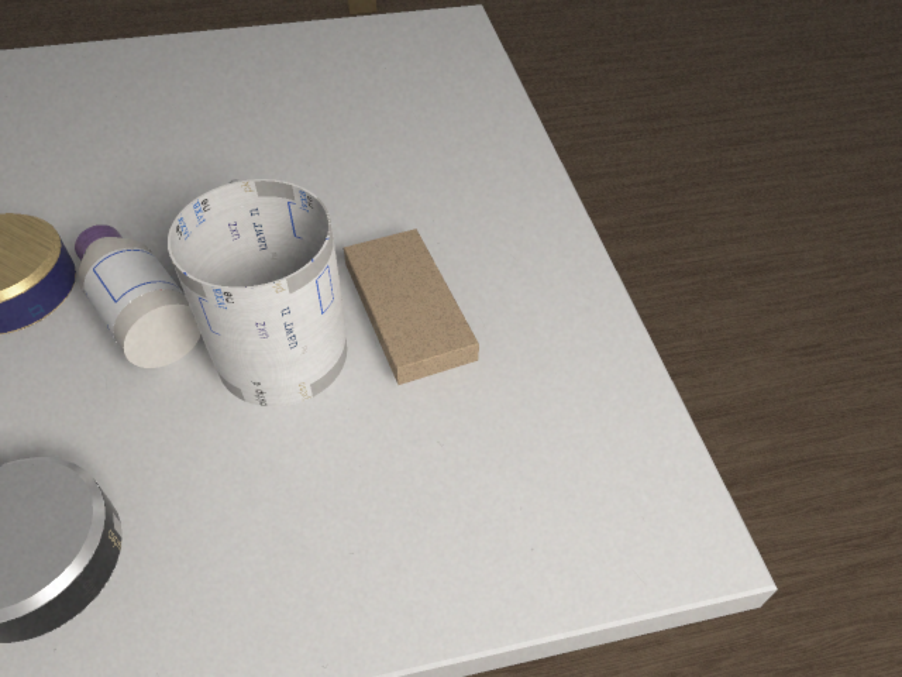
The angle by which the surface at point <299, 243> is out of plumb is 0 deg.
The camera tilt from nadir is 39 deg.
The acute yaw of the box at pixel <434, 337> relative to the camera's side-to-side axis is 68 deg.
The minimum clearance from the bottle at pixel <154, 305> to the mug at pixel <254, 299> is 6 mm.
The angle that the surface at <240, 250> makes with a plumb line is 0 deg.
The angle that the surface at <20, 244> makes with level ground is 0 deg.
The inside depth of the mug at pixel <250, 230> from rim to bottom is 98 mm.
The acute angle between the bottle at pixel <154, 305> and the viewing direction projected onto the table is 40 deg.
